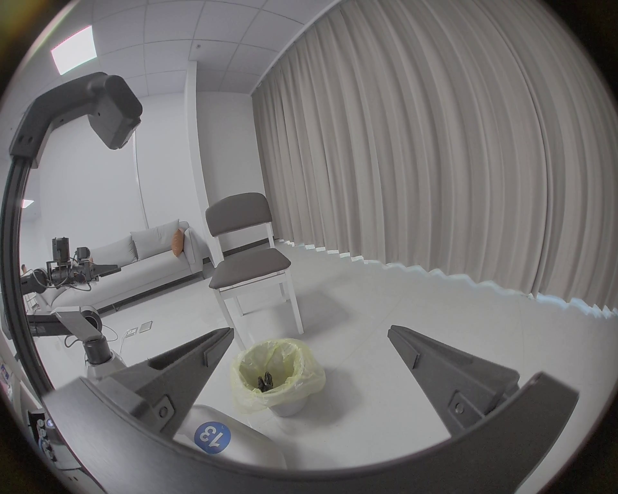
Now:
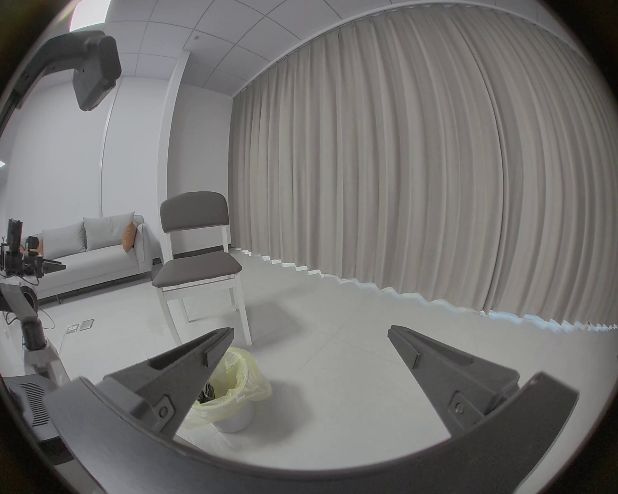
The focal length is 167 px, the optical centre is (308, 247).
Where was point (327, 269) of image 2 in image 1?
[370, 254]
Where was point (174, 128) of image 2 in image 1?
[201, 136]
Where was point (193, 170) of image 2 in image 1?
[227, 172]
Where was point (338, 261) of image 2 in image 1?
[380, 246]
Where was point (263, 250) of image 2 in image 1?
[307, 239]
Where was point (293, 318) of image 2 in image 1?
[341, 306]
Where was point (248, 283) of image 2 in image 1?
[296, 274]
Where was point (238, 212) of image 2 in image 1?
[277, 204]
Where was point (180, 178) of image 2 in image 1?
[216, 181]
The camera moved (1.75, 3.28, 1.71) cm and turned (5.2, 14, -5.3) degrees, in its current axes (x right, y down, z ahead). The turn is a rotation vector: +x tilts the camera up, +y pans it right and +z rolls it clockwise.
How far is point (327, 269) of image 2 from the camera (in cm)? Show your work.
In image 1: (370, 254)
Lens distortion: small
Without the rotation = (370, 254) rotated by (-5.2, -14, 5.3) degrees = (325, 272)
Disparity in y = 272 - 269 = 3 px, too small to triangulate
Depth by eye ≈ 168.3 cm
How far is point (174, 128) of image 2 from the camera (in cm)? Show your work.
In image 1: (201, 136)
Lens distortion: too large to triangulate
Depth by eye ≈ 178.3 cm
